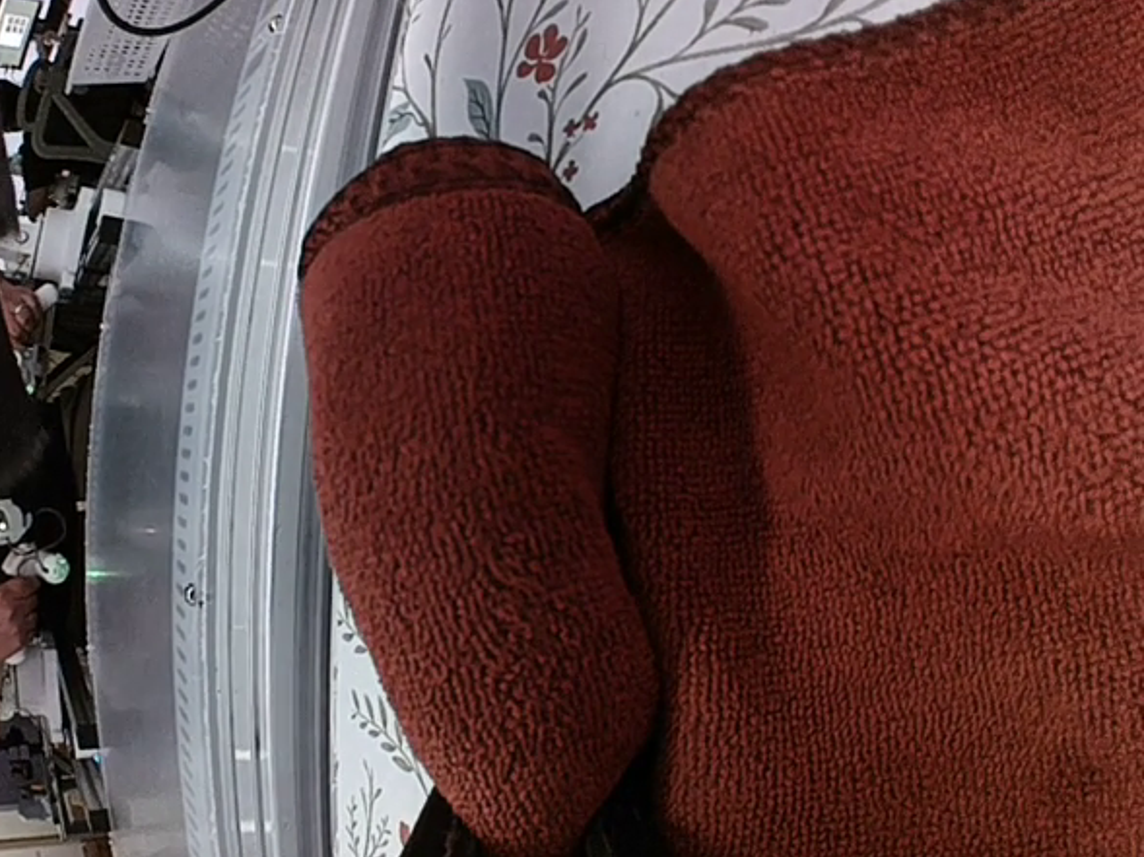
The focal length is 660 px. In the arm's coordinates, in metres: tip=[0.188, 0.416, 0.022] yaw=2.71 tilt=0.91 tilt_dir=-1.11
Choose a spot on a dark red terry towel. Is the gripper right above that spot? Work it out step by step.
Dark red terry towel: at (744, 465)
Spot straight below the gripper: (614, 755)
Error right in the image ~ 0.029 m
Error up in the image ~ 0.049 m
Image right, in the arm's axes = (cos(yaw), sin(yaw)) = (cos(2.71), sin(2.71)) = (-0.908, 0.418)
Image up, in the arm's axes = (-sin(yaw), cos(yaw)) = (-0.418, -0.908)
Move = error right * image right + error up * image up = 0.029 * (-0.908, 0.418) + 0.049 * (-0.418, -0.908) = (-0.047, -0.032) m
Goal = tip + move = (0.188, 0.416) + (-0.047, -0.032) = (0.141, 0.384) m
Length of the move = sqrt((-0.047)**2 + (-0.032)**2) = 0.057 m
Lined up (within 0.02 m)? 0.057 >= 0.02, so no
